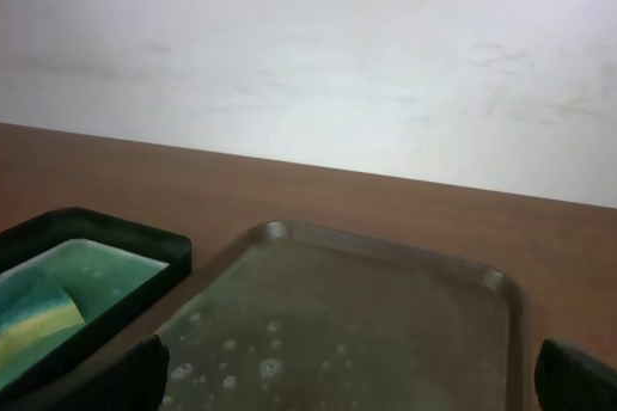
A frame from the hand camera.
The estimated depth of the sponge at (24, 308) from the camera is 30.8 centimetres.
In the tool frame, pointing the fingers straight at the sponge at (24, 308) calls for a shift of 26.1 centimetres left and 12.6 centimetres down.
